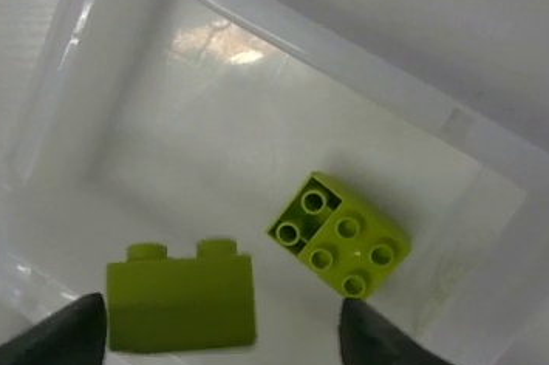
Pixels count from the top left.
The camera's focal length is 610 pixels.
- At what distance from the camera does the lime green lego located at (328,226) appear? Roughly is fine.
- roughly 23cm
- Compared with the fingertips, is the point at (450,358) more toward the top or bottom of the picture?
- bottom
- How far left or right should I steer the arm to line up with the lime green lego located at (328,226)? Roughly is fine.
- right 4cm
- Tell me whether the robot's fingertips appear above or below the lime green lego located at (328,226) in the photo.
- below
